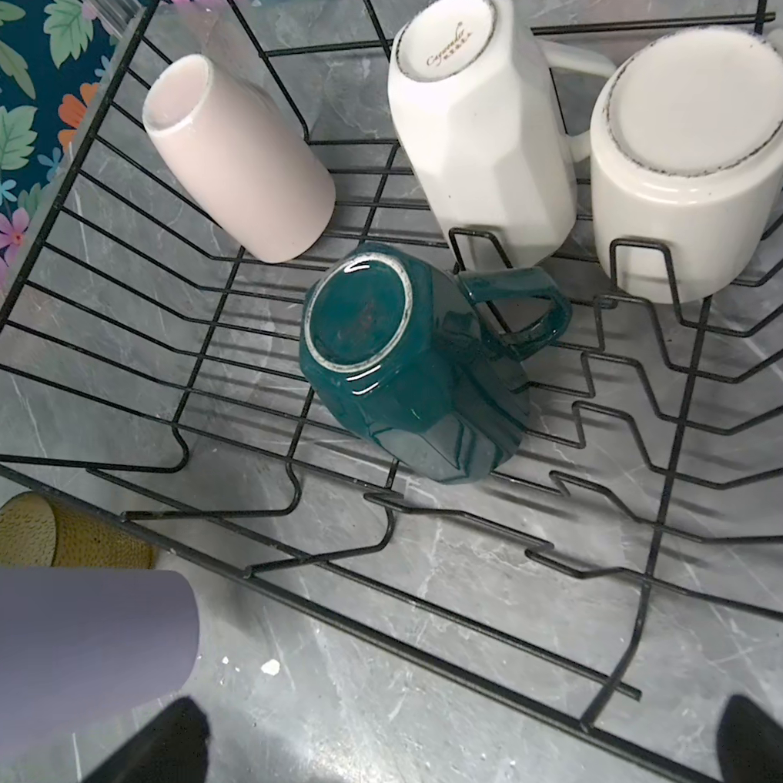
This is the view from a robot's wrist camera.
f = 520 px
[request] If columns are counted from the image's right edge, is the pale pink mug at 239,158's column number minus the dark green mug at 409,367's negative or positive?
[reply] Positive
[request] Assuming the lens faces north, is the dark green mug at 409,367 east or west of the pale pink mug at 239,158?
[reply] East
